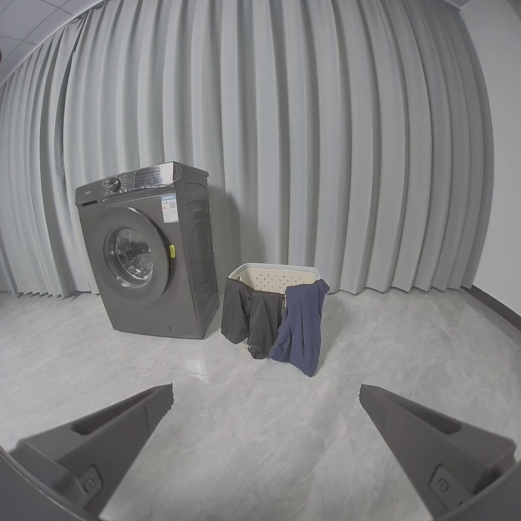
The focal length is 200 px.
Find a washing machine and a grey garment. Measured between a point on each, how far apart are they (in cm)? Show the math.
Washing machine: pixel (144, 219), depth ~ 70.6 cm
Grey garment: pixel (265, 318), depth ~ 77.6 cm
Difference in the image plane ~ 61.7 cm
Depth difference = 77.6 - 70.6 = 7.0 cm
Distance = sqrt(difference in the image plane**2 + depth difference**2) = sqrt(61.7**2 + 7.0**2) = 62.1 cm
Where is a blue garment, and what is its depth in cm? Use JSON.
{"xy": [298, 340], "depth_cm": 72.8}
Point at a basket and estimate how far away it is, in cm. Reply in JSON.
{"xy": [262, 277], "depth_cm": 102.4}
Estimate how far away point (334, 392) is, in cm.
69.1
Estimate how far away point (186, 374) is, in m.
0.79
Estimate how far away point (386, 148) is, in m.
1.03
